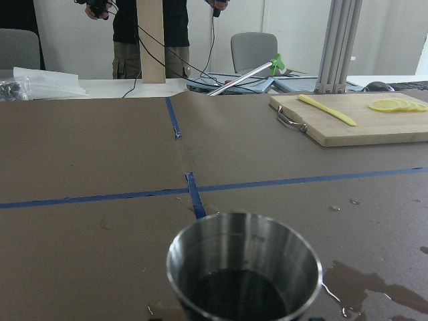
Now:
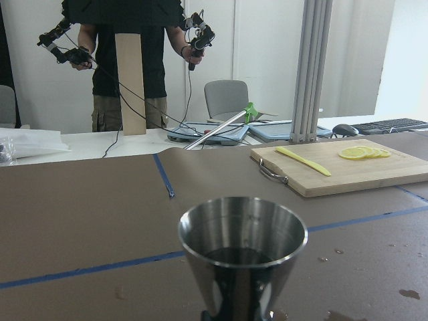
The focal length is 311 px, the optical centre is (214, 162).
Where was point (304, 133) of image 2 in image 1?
[332, 83]
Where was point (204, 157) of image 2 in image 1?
[219, 102]
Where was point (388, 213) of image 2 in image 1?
[417, 168]
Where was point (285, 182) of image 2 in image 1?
[303, 131]
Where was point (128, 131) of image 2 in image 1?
[146, 79]
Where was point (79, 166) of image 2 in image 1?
[87, 104]
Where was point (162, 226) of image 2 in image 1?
[163, 164]
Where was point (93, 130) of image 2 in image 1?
[114, 78]
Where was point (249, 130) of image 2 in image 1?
[274, 83]
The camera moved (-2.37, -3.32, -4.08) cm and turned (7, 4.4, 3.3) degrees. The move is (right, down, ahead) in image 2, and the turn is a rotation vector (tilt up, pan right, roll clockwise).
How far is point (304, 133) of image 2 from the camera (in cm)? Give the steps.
In image 1: (332, 83)
Lens distortion: small
Corrected for the turn = (332, 83) rotated by (-7, -4.4, -3.3) degrees = (300, 118)
Disparity in y = 118 - 133 = -15 px
Pixels from centre = 118 - 162 = -44 px
Depth = (focal length · move down - pixels from centre · move ahead) / disparity = (311 · (-3.32) - (-44) · (-4.08)) / (-15) = (-1032.52 - 179.52) / (-15) = -1212.04 / (-15) = 80.8 cm
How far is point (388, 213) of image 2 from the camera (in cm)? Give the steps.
In image 1: (417, 168)
Lens distortion: small
Corrected for the turn = (417, 168) rotated by (-7, -4.4, -3.3) degrees = (387, 194)
Disparity in y = 194 - 213 = -19 px
Pixels from centre = 194 - 162 = 32 px
Depth = (focal length · move down - pixels from centre · move ahead) / disparity = (311 · (-3.32) - 32 · (-4.08)) / (-19) = (-1032.52 - (-130.56)) / (-19) = -901.96 / (-19) = 47.5 cm
